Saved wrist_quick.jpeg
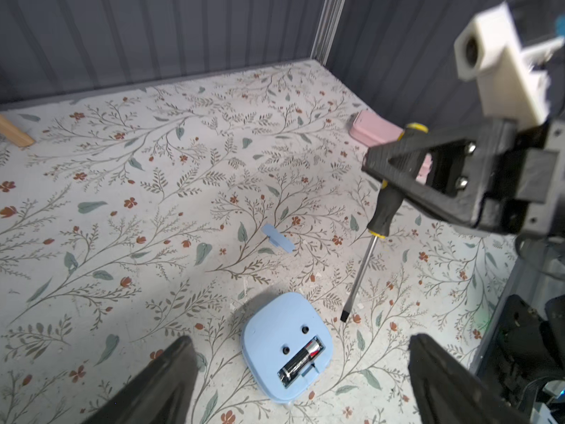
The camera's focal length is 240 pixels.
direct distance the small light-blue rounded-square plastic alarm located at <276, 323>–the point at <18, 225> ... 330 millimetres
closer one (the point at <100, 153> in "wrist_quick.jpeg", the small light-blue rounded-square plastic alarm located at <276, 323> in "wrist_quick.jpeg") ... The small light-blue rounded-square plastic alarm located at <276, 323> in "wrist_quick.jpeg"
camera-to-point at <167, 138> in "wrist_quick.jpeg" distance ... 431 millimetres
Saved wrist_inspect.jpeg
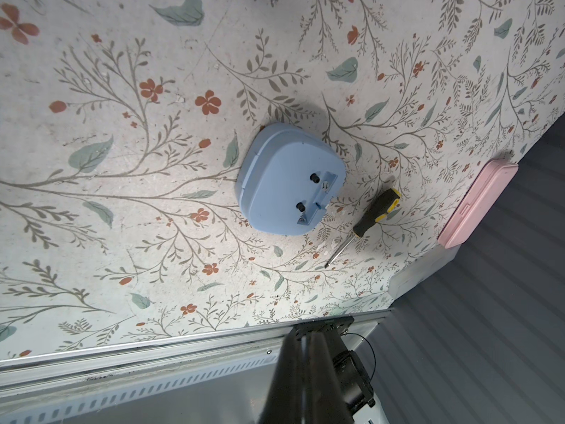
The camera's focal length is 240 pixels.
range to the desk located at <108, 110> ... 157 millimetres
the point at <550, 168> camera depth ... 487 millimetres
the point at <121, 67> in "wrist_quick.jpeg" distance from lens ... 485 millimetres
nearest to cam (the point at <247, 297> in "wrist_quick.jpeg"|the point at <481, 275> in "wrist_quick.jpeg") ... The point at <247, 297> in "wrist_quick.jpeg"
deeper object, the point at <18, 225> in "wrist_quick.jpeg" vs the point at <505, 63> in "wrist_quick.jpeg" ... The point at <18, 225> in "wrist_quick.jpeg"
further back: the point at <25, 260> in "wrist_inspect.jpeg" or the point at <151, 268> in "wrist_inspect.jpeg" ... The point at <151, 268> in "wrist_inspect.jpeg"
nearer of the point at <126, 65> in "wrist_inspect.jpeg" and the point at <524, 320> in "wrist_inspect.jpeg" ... The point at <126, 65> in "wrist_inspect.jpeg"
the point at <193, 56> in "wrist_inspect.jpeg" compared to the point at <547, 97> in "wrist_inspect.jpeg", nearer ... The point at <193, 56> in "wrist_inspect.jpeg"
